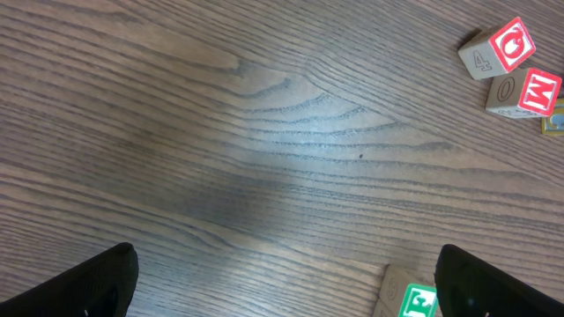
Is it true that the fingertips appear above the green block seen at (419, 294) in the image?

Yes.

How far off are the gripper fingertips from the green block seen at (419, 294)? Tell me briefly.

Around 17.2 centimeters to the green block seen at (419, 294).

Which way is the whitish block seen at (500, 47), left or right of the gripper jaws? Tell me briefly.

Right!

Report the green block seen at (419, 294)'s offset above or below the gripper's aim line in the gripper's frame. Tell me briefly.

It's 11.4 centimeters down in the gripper's frame.

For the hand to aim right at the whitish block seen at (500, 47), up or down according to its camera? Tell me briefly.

The answer is up.

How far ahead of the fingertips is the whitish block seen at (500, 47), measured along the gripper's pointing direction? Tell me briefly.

Approx. 15.0 centimeters.

